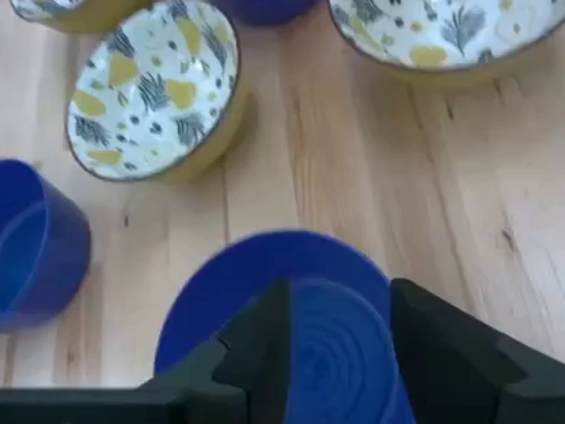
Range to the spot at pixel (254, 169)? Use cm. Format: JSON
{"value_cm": 27.3}

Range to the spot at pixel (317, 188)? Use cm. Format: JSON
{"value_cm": 25.2}

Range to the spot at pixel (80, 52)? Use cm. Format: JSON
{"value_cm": 38.8}

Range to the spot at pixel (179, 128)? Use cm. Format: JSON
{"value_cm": 29.7}

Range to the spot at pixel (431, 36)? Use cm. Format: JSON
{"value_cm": 24.5}

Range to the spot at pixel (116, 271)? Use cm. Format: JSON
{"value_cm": 29.0}

